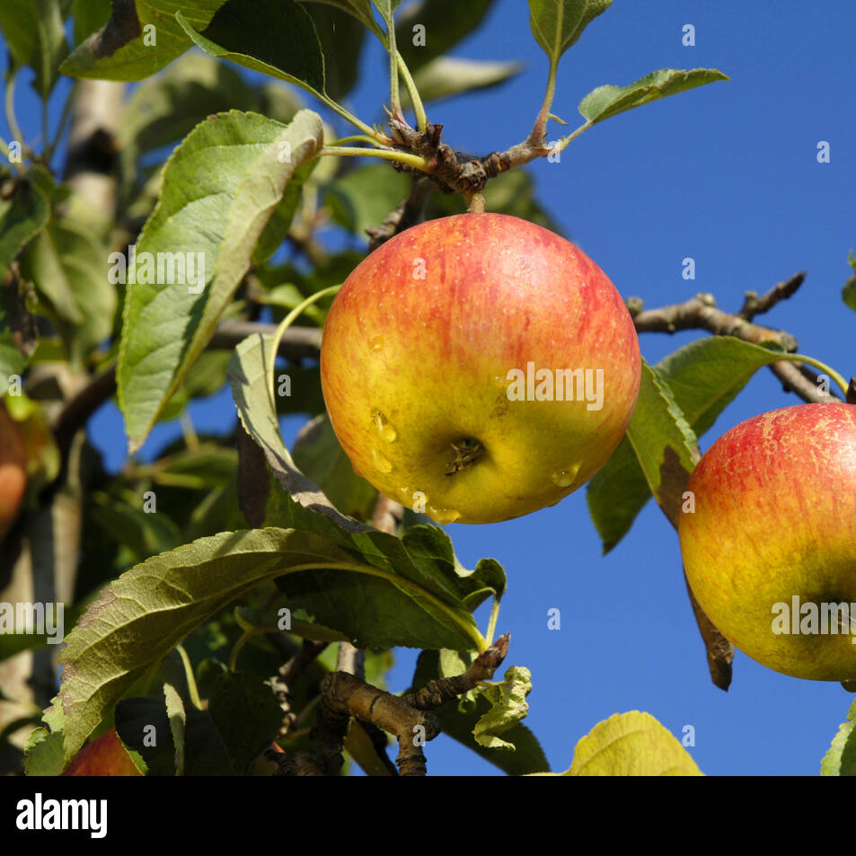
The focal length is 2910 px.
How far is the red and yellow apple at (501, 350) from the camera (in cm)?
61.6
